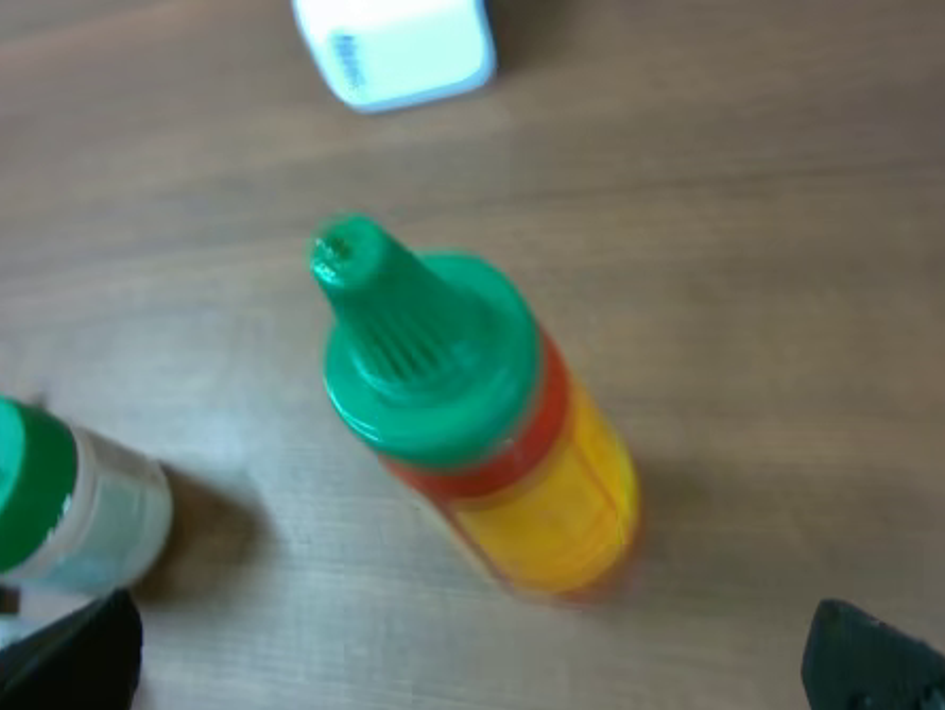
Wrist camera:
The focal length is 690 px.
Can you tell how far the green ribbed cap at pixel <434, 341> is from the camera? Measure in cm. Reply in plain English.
The scene depth at the green ribbed cap at pixel <434, 341> is 12.3 centimetres.
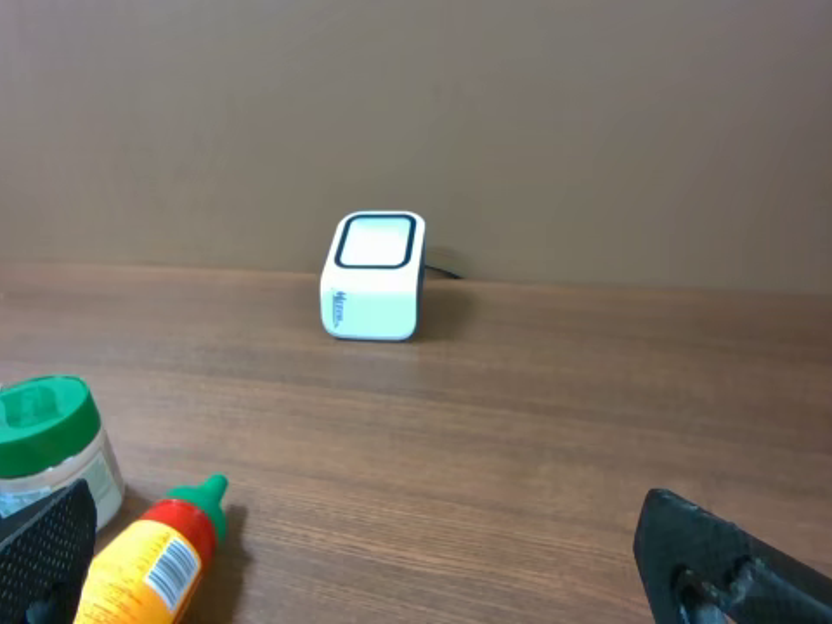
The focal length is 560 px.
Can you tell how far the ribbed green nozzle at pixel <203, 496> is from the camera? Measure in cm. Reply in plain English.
The scene depth at the ribbed green nozzle at pixel <203, 496> is 31.4 centimetres.
